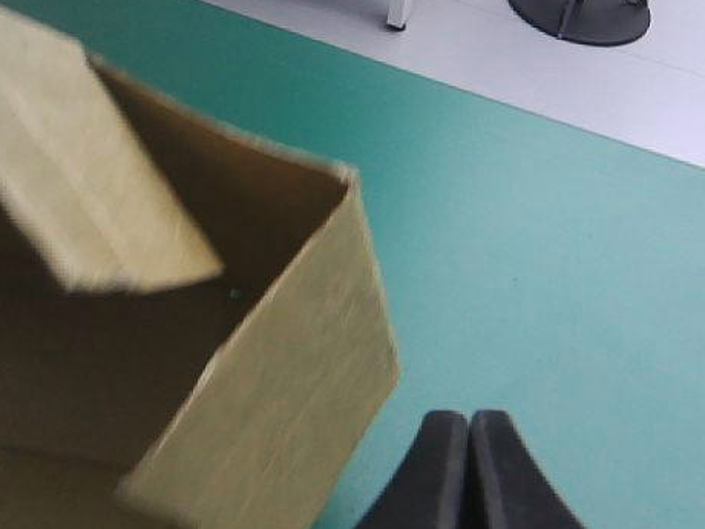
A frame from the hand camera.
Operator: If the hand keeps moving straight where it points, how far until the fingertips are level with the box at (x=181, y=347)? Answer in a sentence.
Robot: Along where the gripper points, the separation between its tips and the box is 31.5cm.
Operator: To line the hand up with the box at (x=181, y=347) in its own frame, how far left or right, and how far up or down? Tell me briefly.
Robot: You'd move 17.2cm to the left and 13.9cm down.
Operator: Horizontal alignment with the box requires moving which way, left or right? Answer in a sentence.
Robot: Horizontally, the box is offset from the gripper to the left.
